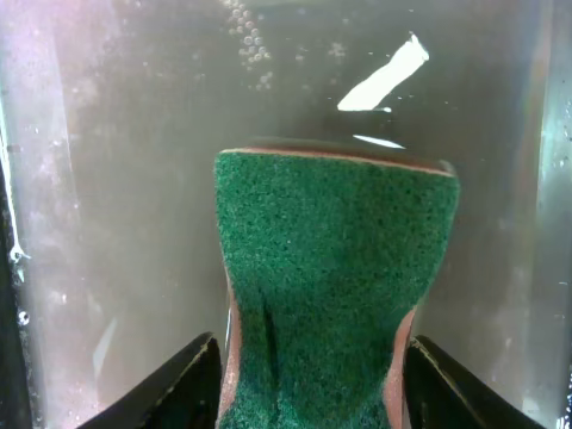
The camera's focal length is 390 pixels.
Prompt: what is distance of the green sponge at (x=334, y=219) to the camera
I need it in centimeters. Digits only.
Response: 8.4

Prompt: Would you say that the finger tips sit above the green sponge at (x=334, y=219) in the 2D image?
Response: no

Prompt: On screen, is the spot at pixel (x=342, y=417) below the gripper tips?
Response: yes

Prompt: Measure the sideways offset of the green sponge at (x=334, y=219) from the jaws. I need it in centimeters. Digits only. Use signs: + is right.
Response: 0.5

